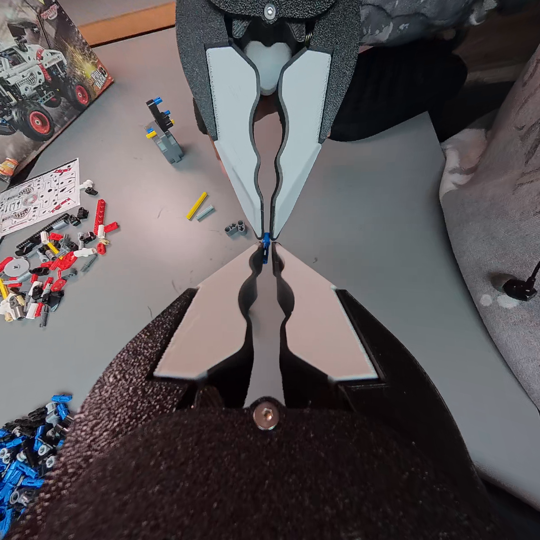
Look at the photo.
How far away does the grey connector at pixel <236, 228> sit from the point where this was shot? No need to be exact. 10 inches.
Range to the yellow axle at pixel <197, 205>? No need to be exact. 11 inches.
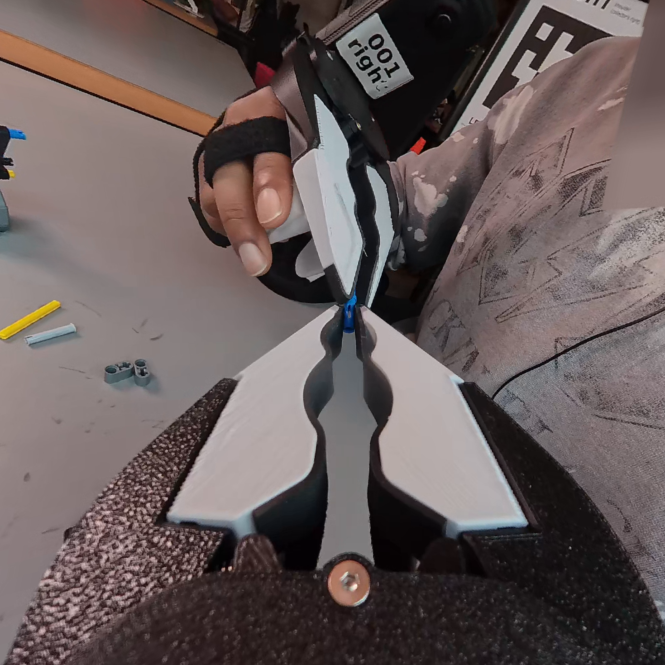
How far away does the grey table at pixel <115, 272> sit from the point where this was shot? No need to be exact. 11 inches.
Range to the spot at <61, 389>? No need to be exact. 8 inches.
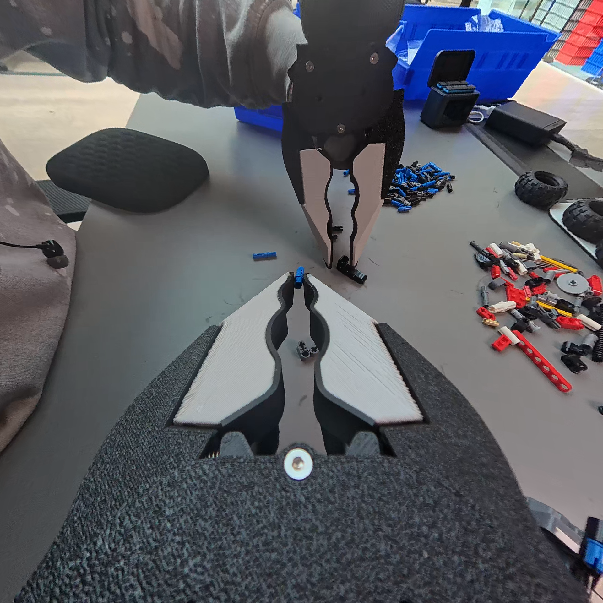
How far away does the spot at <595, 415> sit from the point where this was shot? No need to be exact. 8 inches.
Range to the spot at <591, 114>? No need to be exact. 95 inches.
